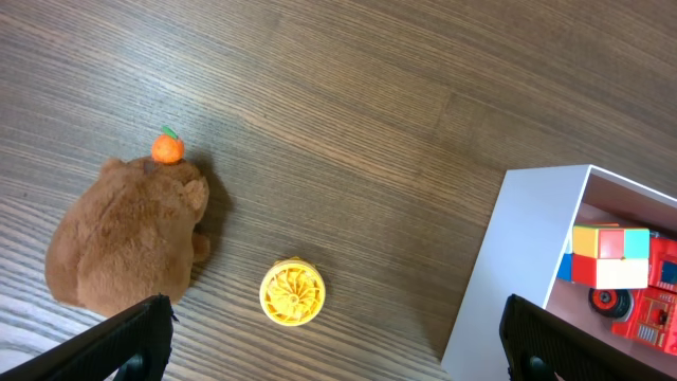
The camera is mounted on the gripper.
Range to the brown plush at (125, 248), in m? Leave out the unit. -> 0.20
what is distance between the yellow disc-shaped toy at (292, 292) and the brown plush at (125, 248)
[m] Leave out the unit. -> 0.12
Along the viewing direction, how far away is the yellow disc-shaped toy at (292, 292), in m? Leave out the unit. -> 0.27
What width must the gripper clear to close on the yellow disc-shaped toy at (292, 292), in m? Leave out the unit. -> 0.05
